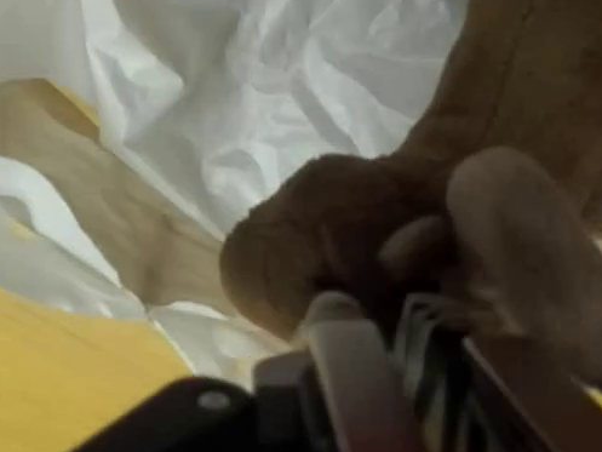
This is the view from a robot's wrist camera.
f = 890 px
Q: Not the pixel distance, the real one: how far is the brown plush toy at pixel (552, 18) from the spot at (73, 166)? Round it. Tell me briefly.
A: Approximately 14 centimeters.
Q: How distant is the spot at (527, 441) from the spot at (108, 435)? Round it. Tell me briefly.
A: Somewhere around 5 centimeters.
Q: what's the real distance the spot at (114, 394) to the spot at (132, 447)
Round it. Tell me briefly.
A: Roughly 25 centimeters.
